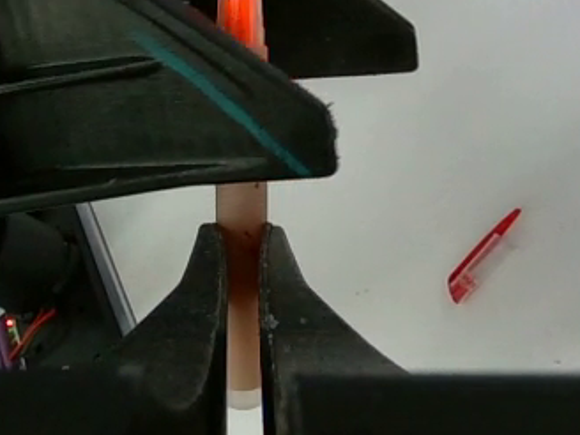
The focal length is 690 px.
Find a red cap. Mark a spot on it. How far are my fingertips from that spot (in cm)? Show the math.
Where the fingertips would meet: pixel (247, 245), depth ≈ 14.9 cm
Red cap: pixel (485, 253), depth ≈ 31.9 cm
Forward = object depth − fingertip depth = 31.9 − 14.9 = 17.0 cm
Right of the fingertips ≈ 10.7 cm
Down from the fingertips ≈ 2.8 cm
Straight-line distance = √(forward² + right² + down²) = √(17.0² + 10.7² + 2.8²) = 20.3 cm
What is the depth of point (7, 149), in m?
0.14
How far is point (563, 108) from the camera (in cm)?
33.0
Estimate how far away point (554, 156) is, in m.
0.32
